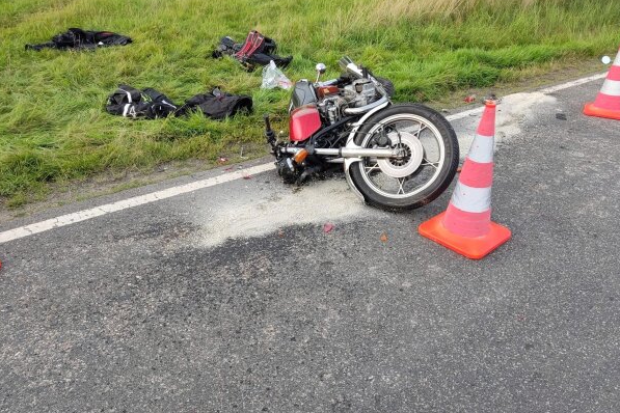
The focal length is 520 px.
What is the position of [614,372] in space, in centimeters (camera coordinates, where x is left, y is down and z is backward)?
(-147, 80, -249)

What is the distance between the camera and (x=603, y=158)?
477cm

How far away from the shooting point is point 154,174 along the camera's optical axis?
4568 mm

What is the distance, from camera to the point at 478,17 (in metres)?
8.99

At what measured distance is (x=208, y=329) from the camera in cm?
280

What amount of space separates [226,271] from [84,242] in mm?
1076

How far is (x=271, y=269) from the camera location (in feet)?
10.8

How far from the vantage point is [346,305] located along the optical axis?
9.71ft

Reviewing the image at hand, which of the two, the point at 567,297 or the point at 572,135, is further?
the point at 572,135

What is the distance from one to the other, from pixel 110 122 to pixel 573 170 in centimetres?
441

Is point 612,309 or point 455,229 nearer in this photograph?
point 612,309

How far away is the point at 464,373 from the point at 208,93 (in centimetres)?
438

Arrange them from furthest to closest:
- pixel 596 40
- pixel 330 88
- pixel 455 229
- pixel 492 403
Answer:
pixel 596 40
pixel 330 88
pixel 455 229
pixel 492 403

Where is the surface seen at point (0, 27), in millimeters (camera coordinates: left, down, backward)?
(4945, -2862, -8487)

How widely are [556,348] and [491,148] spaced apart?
1.35 m

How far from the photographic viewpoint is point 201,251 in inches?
137

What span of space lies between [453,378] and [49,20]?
8.57m

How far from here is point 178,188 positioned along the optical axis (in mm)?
4324

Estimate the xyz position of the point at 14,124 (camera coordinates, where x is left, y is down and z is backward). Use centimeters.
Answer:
(293, -82, -524)

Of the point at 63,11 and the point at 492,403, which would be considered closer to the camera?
the point at 492,403

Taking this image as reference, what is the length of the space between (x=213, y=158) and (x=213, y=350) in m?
2.52

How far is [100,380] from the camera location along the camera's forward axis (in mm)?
2513

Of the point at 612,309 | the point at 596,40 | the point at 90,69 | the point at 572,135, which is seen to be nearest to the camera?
the point at 612,309
